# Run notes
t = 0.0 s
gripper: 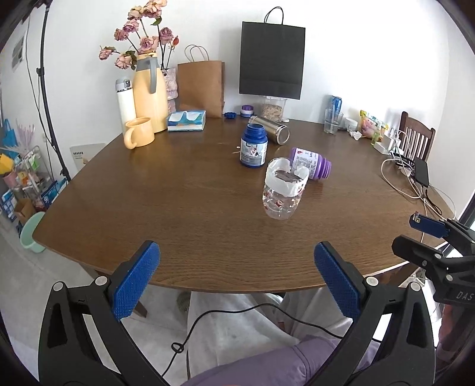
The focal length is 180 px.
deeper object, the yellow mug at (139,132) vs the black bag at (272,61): black bag
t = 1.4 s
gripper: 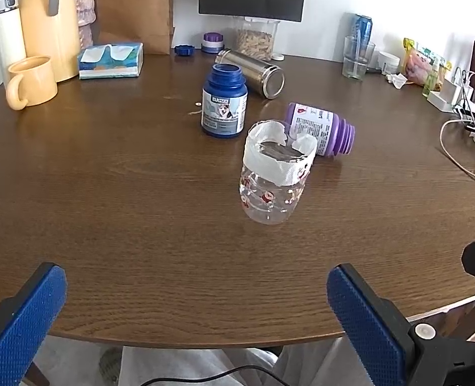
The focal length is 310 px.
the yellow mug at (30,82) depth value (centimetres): 44.0
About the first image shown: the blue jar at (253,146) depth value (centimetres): 40.5
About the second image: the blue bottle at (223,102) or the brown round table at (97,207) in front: brown round table
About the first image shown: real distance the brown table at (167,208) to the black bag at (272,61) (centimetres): 64.0
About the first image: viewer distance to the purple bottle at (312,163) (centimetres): 37.9
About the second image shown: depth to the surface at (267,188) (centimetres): 28.8
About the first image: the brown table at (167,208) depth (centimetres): 32.1
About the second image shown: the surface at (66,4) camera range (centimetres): 47.7
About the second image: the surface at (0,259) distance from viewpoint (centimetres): 23.6
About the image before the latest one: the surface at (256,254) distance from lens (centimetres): 25.8
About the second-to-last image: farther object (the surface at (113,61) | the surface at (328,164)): surface at (113,61)
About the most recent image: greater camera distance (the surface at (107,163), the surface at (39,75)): surface at (39,75)
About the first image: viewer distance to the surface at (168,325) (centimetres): 71.1
